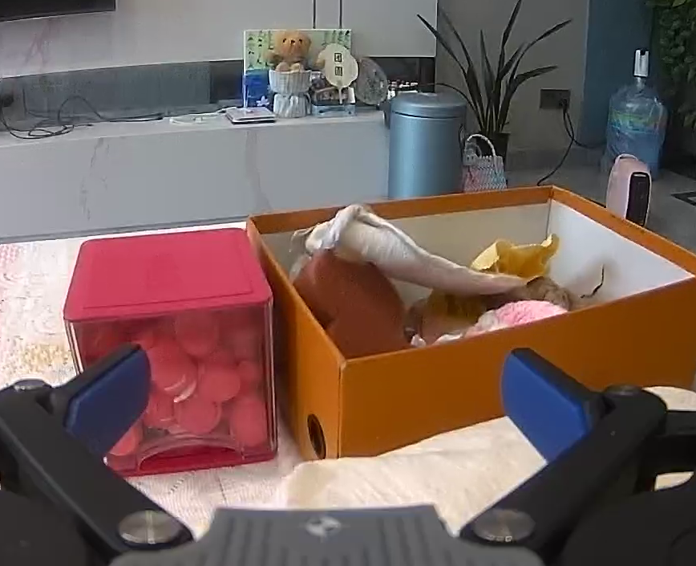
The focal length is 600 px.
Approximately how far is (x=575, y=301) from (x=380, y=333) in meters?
0.182

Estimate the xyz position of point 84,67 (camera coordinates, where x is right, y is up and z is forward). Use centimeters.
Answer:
(-88.1, 70.3, 178.5)

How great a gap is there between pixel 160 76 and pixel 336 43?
620 mm

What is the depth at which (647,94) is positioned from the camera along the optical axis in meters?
2.299

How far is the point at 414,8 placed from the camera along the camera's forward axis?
6.686 feet

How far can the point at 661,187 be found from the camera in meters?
2.314

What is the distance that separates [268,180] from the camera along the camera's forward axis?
1894mm

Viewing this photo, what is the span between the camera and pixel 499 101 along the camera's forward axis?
2092 millimetres

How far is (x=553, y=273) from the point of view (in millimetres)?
550

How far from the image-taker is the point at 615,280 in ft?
1.545

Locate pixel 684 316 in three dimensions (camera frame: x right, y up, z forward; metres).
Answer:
(0.222, -0.027, 0.356)

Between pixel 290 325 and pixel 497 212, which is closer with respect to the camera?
pixel 290 325

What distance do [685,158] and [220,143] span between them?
210.9 cm

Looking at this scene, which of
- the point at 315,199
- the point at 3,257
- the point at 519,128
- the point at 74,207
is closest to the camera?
the point at 3,257

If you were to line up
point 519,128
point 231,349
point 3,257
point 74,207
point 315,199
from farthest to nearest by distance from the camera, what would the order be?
point 519,128
point 315,199
point 74,207
point 3,257
point 231,349

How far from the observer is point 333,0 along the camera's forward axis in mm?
1941

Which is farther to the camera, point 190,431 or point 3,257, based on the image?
point 3,257

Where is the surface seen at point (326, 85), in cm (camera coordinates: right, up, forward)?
(-7.1, 66.4, 196.7)

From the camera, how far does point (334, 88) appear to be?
6.474 feet

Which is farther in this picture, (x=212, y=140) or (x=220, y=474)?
(x=212, y=140)

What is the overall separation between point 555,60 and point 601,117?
0.374 m

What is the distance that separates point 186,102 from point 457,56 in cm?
102.2

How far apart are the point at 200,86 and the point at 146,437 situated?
6.029ft
